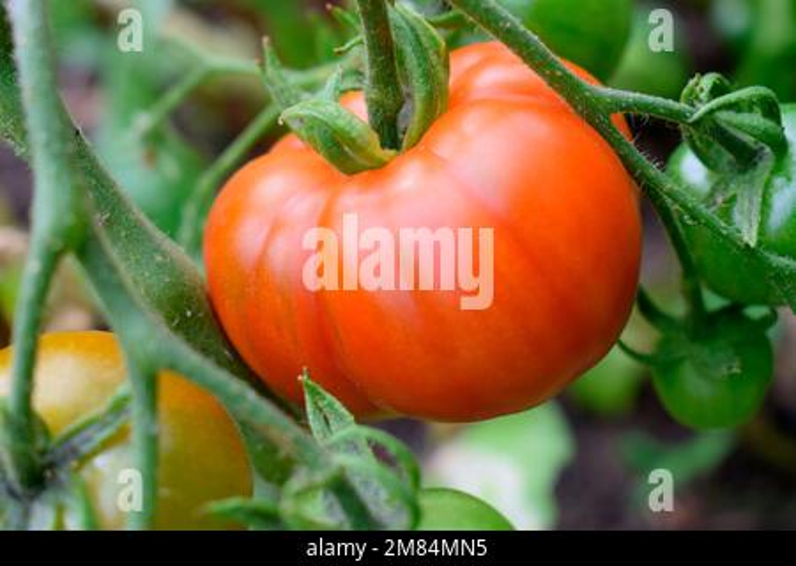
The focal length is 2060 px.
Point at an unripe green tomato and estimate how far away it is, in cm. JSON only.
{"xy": [715, 374], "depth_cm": 49.4}
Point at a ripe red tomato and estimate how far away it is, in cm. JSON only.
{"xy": [439, 188], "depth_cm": 42.3}
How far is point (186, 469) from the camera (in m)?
0.439
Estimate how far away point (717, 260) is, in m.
0.469
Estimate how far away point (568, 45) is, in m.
0.509
